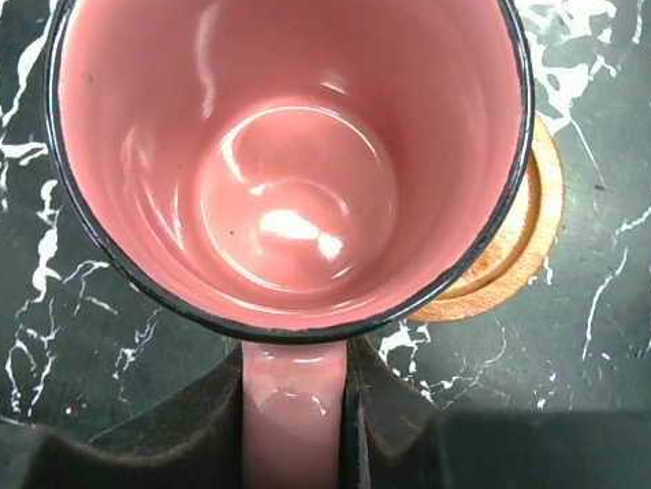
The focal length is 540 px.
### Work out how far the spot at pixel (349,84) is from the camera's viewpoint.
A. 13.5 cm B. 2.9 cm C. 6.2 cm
A.

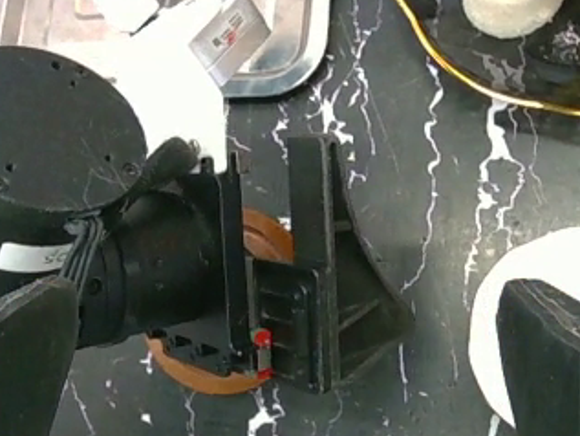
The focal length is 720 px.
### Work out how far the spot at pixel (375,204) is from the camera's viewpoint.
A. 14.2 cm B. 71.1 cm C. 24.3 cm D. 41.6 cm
D.

